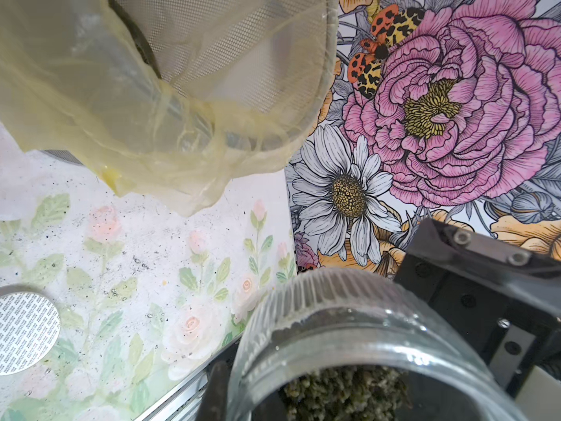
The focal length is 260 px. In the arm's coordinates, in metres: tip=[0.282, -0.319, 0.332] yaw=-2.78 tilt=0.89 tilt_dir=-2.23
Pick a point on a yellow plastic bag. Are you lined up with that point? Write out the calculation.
Yellow plastic bag: at (168, 136)
Going straight down, the gripper lands at: (49, 266)
Error right in the picture ≈ -0.003 m
Error up in the picture ≈ 0.088 m
Picture right, in the arm's axes = (cos(yaw), sin(yaw)) = (cos(-2.78), sin(-2.78)) = (-0.935, -0.354)
Picture up, in the arm's axes = (-sin(yaw), cos(yaw)) = (0.354, -0.935)
Move = error right · picture right + error up · picture up = -0.003 · (-0.935, -0.354) + 0.088 · (0.354, -0.935) = (0.034, -0.081) m
Target = tip + move = (0.282, -0.319) + (0.034, -0.081) = (0.316, -0.400) m
Length of the move = √(0.034² + (-0.081)²) = 0.088 m
Lined up (within 0.02 m)? 0.088 ≥ 0.02, so no
